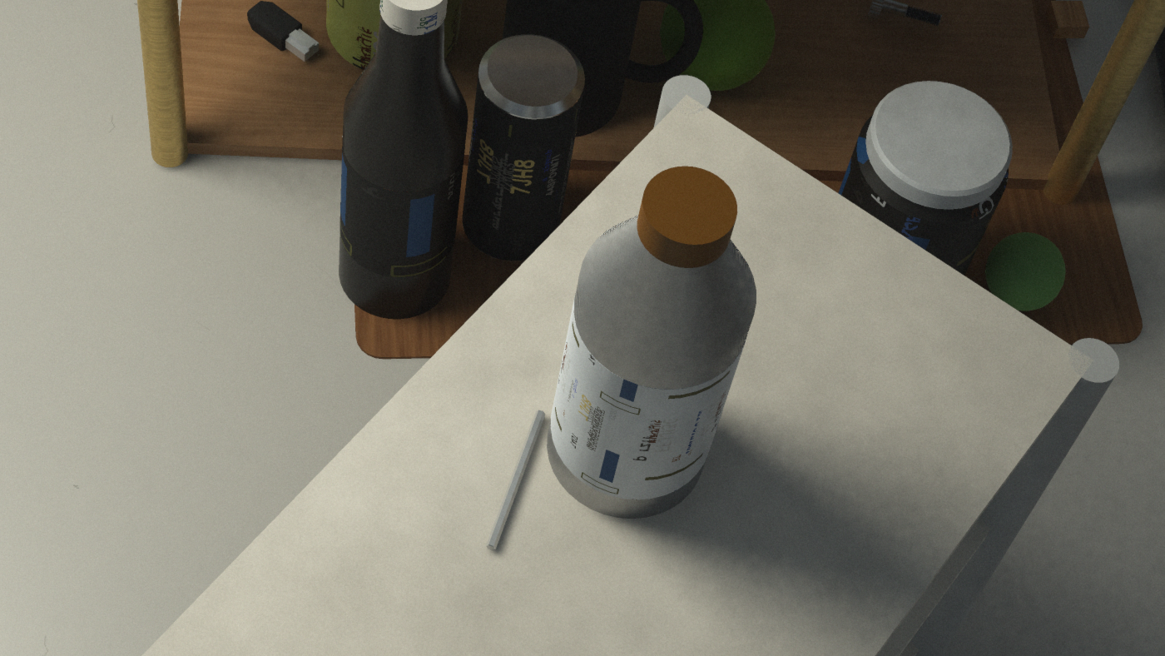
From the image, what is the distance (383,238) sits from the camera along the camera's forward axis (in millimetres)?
1077

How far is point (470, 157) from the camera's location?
111.8cm

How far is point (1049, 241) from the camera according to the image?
1167mm

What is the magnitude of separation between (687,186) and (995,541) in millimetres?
349

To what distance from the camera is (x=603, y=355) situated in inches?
27.82

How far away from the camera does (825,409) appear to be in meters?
0.821

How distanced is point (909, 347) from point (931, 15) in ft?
1.551

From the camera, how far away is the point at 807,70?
4.099 feet

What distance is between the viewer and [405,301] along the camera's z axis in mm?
1126

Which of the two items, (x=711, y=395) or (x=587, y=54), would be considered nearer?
(x=711, y=395)

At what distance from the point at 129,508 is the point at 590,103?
0.333 metres

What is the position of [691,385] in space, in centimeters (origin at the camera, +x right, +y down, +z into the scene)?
(3.6, 1.9, 71.0)

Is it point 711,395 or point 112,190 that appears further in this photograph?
point 112,190

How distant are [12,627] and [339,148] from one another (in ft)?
1.046

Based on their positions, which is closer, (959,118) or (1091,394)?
(1091,394)

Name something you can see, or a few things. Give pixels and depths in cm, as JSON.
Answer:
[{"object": "bottle", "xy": [651, 349], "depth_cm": 69.3}, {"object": "ball", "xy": [1025, 270], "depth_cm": 115.4}]

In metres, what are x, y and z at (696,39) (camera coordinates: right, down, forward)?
(0.062, -0.156, 1.163)

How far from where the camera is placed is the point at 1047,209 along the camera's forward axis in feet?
4.025
